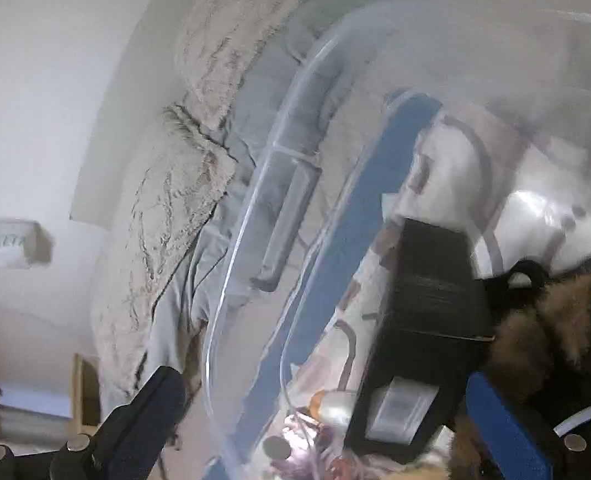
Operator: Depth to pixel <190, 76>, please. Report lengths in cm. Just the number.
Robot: 61.0
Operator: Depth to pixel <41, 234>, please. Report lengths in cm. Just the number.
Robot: 87.7
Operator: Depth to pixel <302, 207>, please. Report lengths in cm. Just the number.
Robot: 21.5
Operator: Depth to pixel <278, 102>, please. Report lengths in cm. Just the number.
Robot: 52.6
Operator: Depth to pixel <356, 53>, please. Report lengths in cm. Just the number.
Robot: 15.8
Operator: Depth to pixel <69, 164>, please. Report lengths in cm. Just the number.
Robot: 84.1
